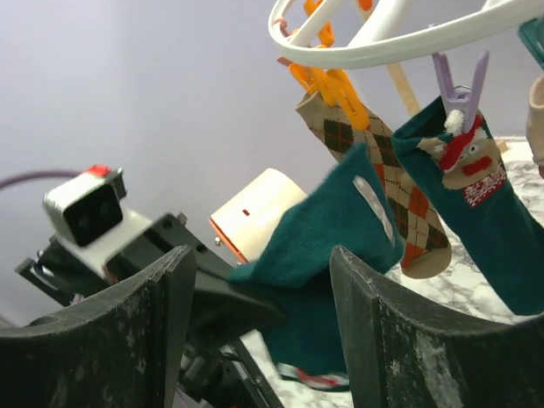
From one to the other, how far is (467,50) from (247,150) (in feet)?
1.734

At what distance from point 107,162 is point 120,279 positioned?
1.983 feet

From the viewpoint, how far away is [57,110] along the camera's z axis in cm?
71.1

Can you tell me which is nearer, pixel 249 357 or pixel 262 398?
pixel 262 398

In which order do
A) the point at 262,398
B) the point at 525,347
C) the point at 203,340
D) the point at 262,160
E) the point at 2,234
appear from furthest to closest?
the point at 262,160 > the point at 2,234 > the point at 262,398 > the point at 203,340 > the point at 525,347

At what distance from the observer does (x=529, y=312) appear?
340mm

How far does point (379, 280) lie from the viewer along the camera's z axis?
0.099 meters

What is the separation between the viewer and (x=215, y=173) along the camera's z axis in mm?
872

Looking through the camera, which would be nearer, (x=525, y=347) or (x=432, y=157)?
(x=525, y=347)

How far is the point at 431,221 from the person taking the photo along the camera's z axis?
0.410 metres

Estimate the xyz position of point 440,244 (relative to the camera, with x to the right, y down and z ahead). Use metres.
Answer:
(0.207, 0.050, 0.420)

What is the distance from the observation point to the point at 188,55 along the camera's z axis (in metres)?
0.804

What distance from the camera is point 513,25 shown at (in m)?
0.200

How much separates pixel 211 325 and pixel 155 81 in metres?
0.688

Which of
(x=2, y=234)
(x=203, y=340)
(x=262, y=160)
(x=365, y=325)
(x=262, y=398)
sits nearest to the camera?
(x=365, y=325)

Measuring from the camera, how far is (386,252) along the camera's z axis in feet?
0.695

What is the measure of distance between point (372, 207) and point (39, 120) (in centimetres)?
75.0

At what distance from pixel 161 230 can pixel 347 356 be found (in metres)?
0.180

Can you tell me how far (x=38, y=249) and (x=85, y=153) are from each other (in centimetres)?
22.8

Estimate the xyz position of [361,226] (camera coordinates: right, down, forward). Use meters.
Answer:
(0.053, 0.014, 0.205)

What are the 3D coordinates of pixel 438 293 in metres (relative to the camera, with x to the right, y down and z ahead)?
(0.274, 0.148, 0.559)

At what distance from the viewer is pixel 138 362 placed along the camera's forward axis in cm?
8.6

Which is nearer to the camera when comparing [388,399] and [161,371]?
[388,399]
